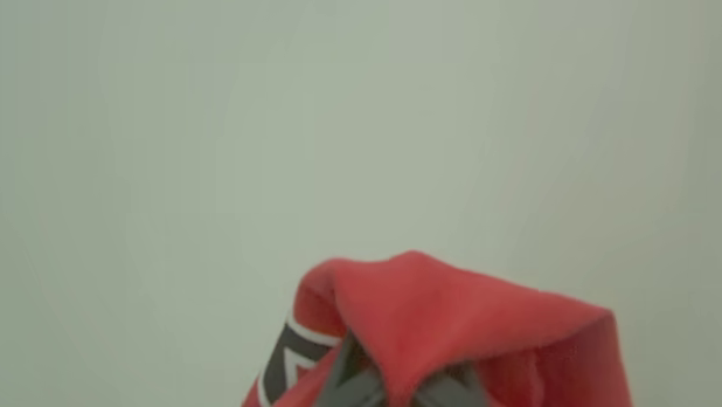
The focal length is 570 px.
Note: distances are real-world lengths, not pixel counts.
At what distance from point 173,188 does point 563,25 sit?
44.5 centimetres

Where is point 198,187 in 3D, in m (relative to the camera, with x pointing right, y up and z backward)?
(-0.120, 0.010, -0.425)

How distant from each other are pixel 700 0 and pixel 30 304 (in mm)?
849

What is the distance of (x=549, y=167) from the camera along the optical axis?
633mm

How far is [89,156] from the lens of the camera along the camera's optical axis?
382 mm

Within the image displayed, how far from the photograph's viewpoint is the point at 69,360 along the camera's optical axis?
37.6 centimetres

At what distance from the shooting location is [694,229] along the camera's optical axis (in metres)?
0.818

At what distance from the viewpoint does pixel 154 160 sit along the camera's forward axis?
0.406 meters

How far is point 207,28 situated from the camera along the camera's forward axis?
418mm

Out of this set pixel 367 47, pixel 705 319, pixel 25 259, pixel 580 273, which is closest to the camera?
pixel 25 259

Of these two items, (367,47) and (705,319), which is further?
(705,319)

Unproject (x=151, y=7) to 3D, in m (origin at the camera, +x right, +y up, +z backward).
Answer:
(-0.138, 0.128, -0.396)

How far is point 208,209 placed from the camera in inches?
16.91

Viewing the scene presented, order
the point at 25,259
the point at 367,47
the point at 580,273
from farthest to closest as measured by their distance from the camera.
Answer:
the point at 580,273
the point at 367,47
the point at 25,259

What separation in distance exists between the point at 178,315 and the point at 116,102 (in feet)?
0.503

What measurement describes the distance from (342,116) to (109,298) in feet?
0.761

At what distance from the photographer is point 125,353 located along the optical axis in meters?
0.396

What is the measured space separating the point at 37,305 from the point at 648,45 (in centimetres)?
71.7

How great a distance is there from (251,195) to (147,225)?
8.1 centimetres

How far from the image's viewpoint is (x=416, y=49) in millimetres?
521

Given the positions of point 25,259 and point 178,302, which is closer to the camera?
point 25,259

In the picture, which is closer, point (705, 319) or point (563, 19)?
point (563, 19)

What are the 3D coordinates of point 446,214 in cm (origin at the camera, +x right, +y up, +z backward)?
(8.5, -1.2, -55.9)
